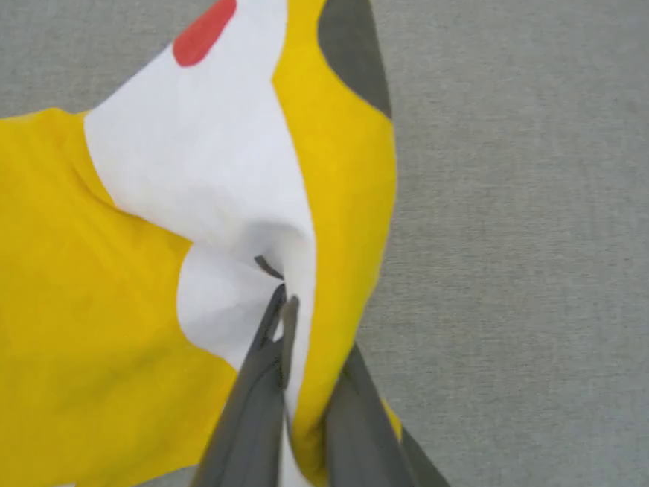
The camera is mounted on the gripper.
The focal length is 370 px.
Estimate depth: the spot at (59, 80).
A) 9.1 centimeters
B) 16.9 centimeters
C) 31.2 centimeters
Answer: B) 16.9 centimeters
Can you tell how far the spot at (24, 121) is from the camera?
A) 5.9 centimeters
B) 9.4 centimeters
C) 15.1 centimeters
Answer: C) 15.1 centimeters
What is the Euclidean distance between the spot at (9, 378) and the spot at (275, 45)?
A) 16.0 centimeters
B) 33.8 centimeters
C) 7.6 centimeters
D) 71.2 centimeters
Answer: A) 16.0 centimeters
